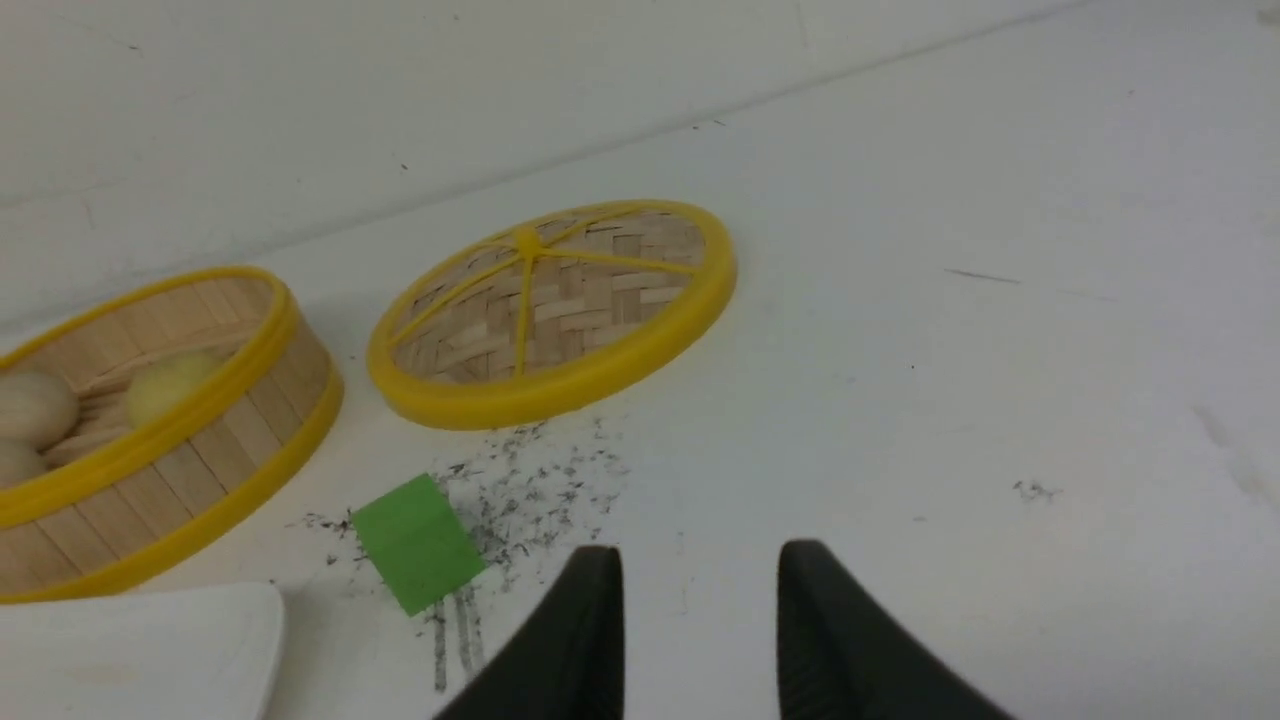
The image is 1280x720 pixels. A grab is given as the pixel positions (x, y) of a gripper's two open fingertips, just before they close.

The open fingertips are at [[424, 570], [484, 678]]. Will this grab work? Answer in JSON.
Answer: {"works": false, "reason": "finger_hits_object"}

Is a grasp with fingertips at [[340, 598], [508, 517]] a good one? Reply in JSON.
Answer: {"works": true}

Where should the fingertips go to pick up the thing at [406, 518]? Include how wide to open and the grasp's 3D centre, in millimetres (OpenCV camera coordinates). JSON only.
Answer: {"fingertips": [[361, 597], [489, 521]], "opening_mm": 57, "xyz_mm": [-95, 74, 370]}

